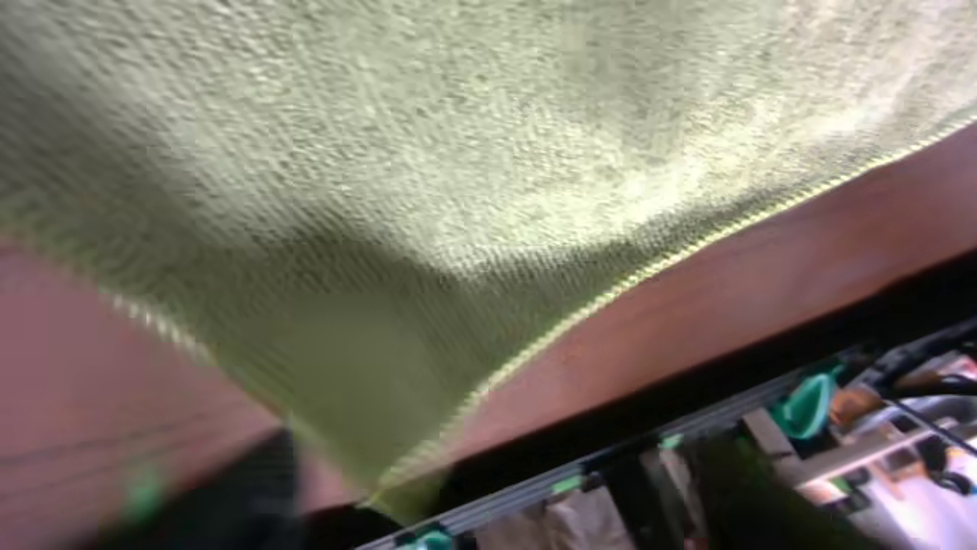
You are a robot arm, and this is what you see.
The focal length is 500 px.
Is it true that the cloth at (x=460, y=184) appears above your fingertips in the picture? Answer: Yes.
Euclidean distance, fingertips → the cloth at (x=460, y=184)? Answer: My estimate: 53 millimeters.
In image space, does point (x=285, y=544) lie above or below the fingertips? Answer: In the image, point (x=285, y=544) is below the fingertips.
